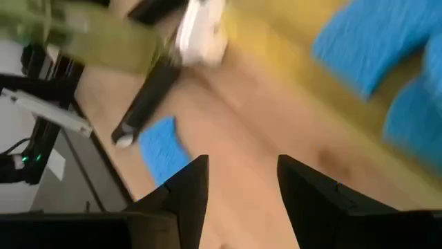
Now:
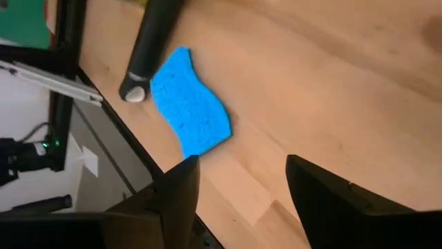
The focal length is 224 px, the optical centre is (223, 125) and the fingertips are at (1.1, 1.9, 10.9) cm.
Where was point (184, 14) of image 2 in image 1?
[174, 90]
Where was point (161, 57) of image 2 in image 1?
[150, 117]
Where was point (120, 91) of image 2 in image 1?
[113, 135]
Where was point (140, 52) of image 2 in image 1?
[135, 109]
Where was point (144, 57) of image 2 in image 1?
[137, 113]
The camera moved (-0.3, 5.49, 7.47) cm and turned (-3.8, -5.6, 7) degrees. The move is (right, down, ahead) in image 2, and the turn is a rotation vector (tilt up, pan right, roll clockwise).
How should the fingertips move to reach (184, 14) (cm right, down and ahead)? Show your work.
In image 1: (174, 90)
Lens distortion: small
Without the rotation = (174, 90) rotated by (3.8, 5.6, -7) degrees = (191, 80)
Disparity in y = 80 - 14 = 66 px
Pixels from centre = 80 - 125 = -45 px
Depth = (focal length * move down - pixels from centre * move ahead) / disparity = (224 * 5.49 - (-45) * 7.47) / 66 = (1229.76 - (-336.15)) / 66 = 1565.91 / 66 = 23.7 cm
Right of the camera = (x - centre x) * depth / focal length = (184 - 223) * 23.7 / 224 = -4.1 cm
Down from the camera = (y - centre y) * depth / focal length = (14 - 125) * 23.7 / 224 = -11.7 cm
Offset = (right, down, depth) - fingertips = (-4.1, -11.7, 23.7) - (1.1, 1.9, 10.9) = (-5.2, -13.6, 12.8) cm
If I closed now, would that point be between the fingertips? no
